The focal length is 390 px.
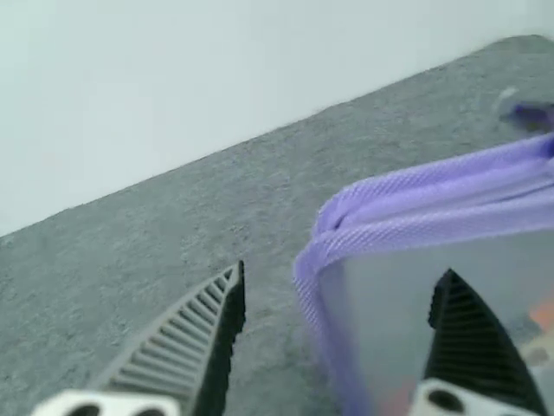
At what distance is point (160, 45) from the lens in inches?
19.00

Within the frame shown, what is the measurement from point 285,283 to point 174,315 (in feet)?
0.946

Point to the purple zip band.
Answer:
(415,203)

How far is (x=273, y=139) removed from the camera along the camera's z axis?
23.31 inches

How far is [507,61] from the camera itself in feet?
2.163

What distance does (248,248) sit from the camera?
0.425m

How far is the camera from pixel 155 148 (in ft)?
1.795

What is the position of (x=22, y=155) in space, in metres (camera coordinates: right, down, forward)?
(-0.307, -0.064, 0.476)

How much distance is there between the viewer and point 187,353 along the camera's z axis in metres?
0.086

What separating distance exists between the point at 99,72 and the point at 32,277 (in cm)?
25.0

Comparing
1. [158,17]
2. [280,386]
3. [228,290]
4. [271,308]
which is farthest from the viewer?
[158,17]

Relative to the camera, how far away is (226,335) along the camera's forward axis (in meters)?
0.102

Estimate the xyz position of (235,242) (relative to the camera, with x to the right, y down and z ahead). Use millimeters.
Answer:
(-44, 38, 435)

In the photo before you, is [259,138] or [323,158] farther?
[259,138]

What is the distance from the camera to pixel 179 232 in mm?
463

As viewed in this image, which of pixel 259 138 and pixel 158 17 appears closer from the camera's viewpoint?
pixel 158 17

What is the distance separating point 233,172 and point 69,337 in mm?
278

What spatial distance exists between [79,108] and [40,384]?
309 mm
